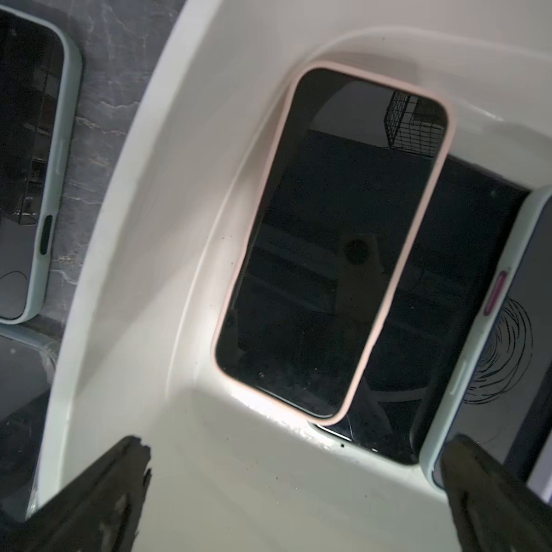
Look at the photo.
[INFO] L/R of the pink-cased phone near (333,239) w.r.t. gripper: Right
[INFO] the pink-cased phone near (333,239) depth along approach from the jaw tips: 7.4 cm
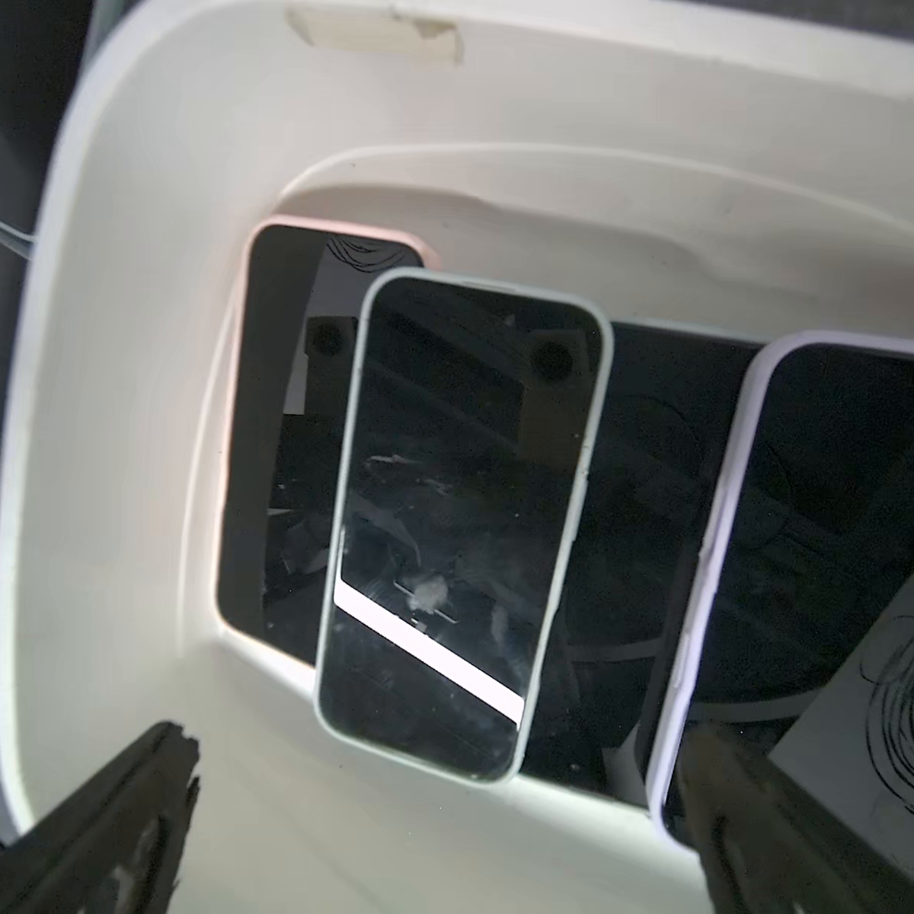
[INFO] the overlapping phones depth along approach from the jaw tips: 6.9 cm
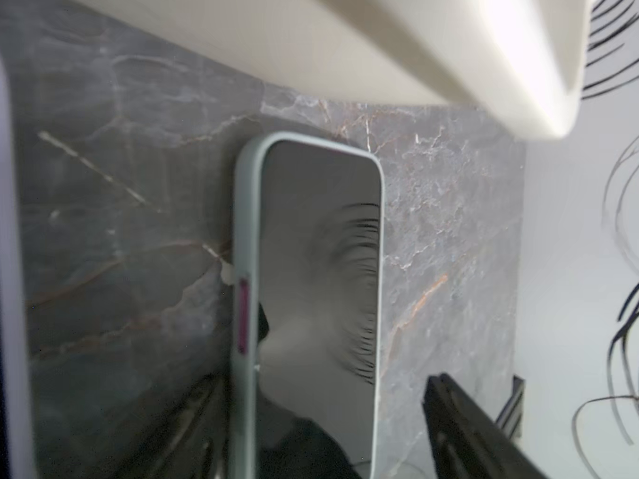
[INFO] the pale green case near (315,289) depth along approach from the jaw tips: 2.8 cm
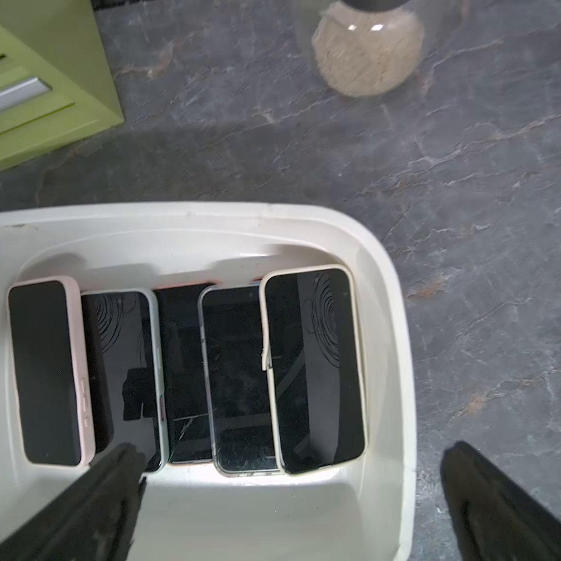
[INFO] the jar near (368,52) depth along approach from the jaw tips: 18.3 cm
